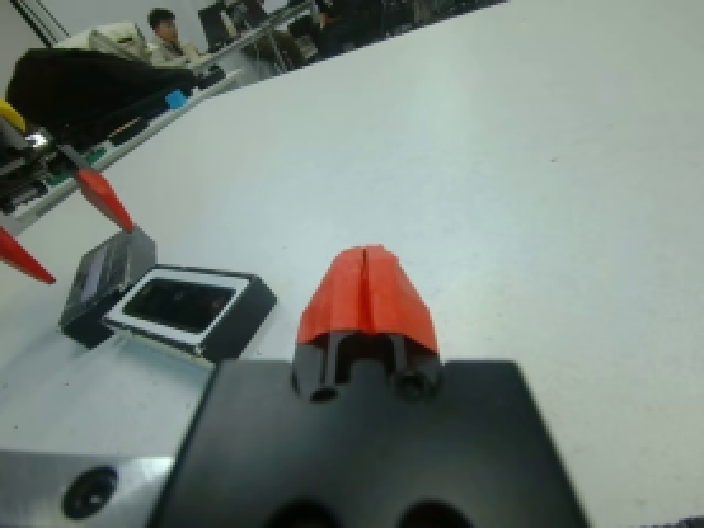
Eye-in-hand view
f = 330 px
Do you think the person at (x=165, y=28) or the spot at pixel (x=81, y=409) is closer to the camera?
spot at pixel (x=81, y=409)

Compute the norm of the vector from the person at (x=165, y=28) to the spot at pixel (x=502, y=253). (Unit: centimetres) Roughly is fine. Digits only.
298

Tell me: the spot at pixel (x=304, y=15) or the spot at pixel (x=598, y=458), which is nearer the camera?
spot at pixel (x=598, y=458)

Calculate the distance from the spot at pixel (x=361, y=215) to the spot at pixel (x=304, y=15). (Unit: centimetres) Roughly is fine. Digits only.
324

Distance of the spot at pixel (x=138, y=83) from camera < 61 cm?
no

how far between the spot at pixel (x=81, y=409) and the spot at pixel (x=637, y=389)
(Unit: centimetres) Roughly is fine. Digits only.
26

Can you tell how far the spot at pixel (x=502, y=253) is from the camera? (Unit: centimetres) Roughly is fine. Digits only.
15

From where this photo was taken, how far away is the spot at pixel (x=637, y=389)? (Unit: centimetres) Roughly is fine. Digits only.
9

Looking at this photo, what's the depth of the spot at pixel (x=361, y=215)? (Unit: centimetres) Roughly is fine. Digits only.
21

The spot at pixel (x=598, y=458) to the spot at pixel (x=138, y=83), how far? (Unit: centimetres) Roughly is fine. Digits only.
132

